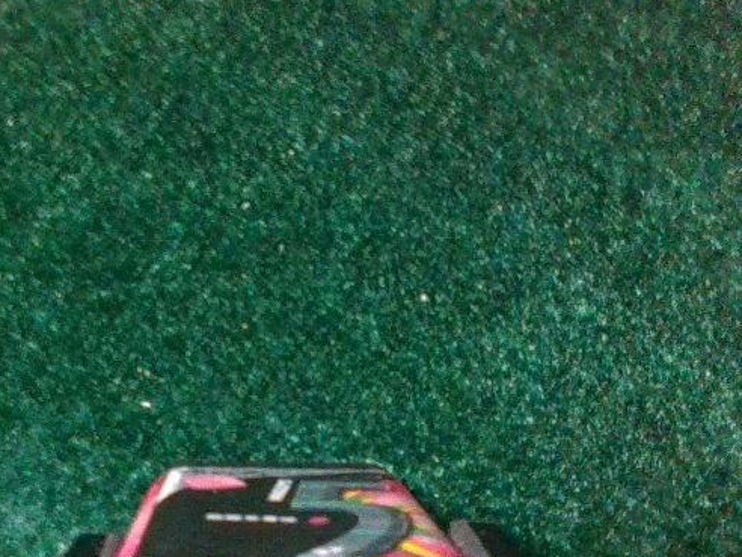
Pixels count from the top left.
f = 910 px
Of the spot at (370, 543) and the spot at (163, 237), the spot at (370, 543) is higher.
